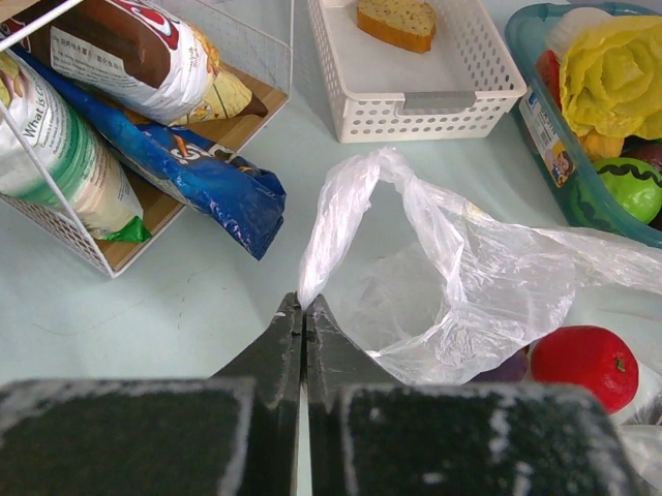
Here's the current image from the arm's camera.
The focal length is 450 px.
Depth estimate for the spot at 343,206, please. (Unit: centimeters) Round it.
about 13 centimeters
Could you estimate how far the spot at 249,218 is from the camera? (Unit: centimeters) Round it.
about 36 centimeters
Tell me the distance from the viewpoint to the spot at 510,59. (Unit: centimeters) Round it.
about 51 centimeters
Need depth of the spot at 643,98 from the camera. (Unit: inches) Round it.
about 19 inches
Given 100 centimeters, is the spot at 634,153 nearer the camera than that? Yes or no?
yes
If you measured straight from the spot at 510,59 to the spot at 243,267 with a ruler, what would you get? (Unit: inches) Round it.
about 15 inches
